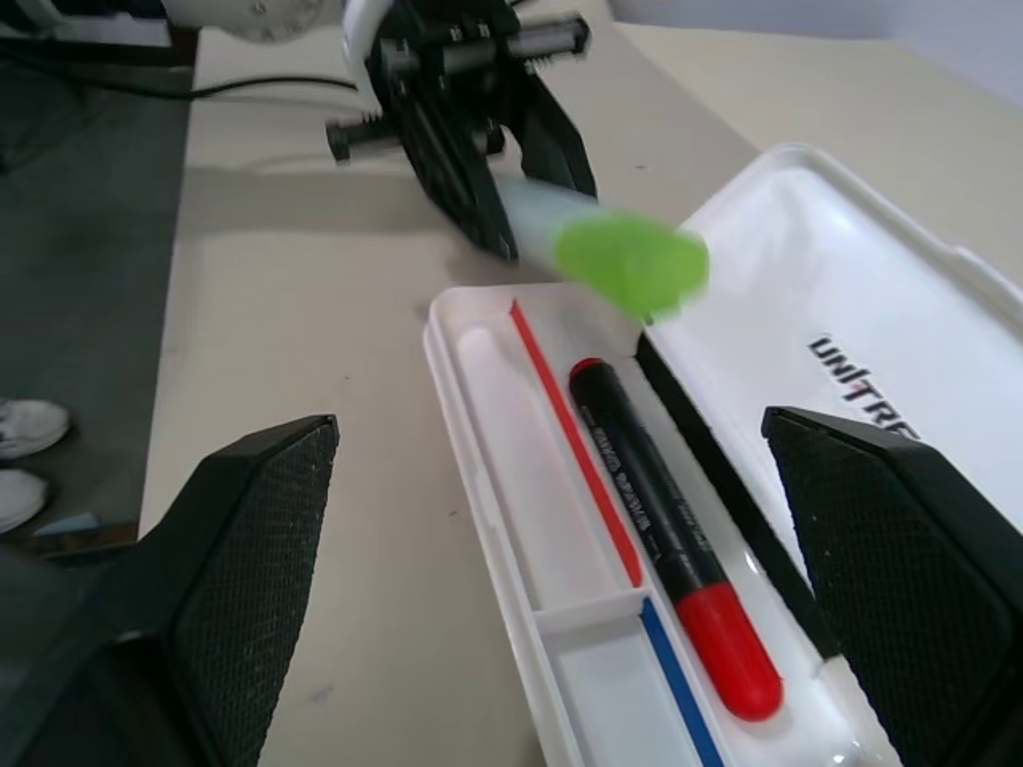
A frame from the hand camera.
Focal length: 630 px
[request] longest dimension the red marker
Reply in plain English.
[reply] Roughly 0.131 m.
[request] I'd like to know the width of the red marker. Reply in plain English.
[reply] About 0.018 m.
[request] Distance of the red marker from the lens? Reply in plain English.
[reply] The depth is 0.198 m.
